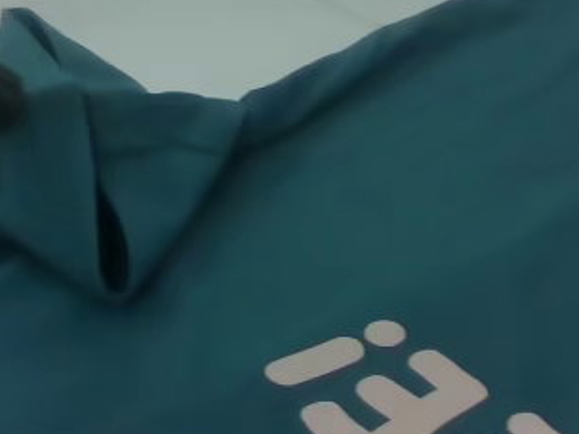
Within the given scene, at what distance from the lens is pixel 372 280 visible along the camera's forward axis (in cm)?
42.5

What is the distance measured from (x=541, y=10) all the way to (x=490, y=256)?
211 millimetres

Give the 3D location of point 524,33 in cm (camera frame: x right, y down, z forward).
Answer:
(11.7, -9.2, 57.9)

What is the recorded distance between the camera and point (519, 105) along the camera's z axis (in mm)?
521

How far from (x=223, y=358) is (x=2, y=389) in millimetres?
76

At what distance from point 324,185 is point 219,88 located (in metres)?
0.114

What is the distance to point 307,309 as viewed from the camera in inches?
16.31

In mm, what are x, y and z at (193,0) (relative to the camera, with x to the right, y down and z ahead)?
(-56, -126, 666)

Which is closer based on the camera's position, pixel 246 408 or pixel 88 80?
pixel 246 408

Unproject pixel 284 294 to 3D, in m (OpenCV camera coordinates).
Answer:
(-0.002, 0.028, 0.422)

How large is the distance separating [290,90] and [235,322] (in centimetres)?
16.5

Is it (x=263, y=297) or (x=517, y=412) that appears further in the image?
(x=263, y=297)

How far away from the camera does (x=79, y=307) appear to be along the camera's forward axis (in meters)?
0.425

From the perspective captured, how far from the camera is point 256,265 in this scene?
43.8 centimetres

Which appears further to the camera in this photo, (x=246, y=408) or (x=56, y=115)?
(x=56, y=115)

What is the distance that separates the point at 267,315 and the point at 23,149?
116 millimetres

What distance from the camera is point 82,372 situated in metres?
0.396

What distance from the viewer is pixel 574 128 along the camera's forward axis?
1.646 ft

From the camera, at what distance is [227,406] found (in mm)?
377

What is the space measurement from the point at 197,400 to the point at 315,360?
4.2cm

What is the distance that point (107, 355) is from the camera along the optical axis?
403mm
